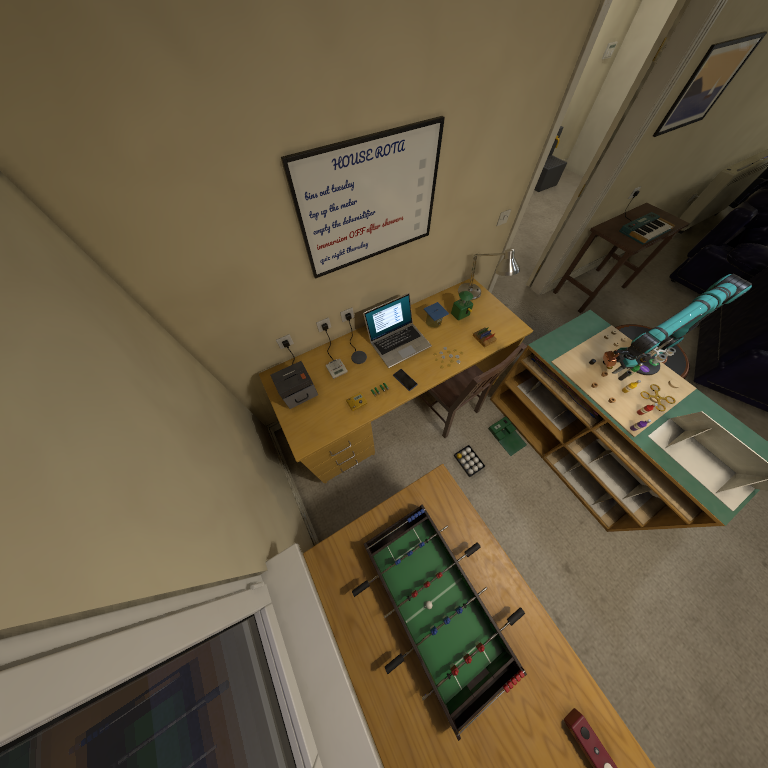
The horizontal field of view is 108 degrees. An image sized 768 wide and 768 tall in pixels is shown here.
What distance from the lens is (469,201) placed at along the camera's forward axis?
5.089 ft

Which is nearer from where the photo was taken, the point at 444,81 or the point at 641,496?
the point at 444,81

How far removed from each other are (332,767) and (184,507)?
2.751 ft

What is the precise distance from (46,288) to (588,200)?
10.573ft

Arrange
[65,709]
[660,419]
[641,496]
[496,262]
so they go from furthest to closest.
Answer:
[496,262]
[641,496]
[660,419]
[65,709]

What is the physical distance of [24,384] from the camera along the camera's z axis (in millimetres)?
477

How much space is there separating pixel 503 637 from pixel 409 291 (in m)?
1.799

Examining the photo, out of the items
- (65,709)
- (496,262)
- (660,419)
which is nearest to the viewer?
(65,709)

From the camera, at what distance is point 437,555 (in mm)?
1203

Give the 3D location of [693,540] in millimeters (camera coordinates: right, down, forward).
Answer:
(2108, 1066, 1874)

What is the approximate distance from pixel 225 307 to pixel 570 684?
2.053 meters

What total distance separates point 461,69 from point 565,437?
203.5 cm

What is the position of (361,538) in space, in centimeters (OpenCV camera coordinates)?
(-10.3, 70.5, 125.7)

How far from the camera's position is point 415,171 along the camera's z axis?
48.92 inches

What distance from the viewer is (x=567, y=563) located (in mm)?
1817

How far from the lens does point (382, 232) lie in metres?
1.393

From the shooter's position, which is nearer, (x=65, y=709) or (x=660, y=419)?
(x=65, y=709)

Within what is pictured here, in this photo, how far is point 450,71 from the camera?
3.389 ft

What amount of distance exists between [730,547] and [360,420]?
2639 millimetres

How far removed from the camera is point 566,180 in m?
4.337

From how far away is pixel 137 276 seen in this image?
1.007 metres

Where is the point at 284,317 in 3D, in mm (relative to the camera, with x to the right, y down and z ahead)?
(-539, -360, 1490)

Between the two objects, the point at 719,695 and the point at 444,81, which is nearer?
the point at 444,81
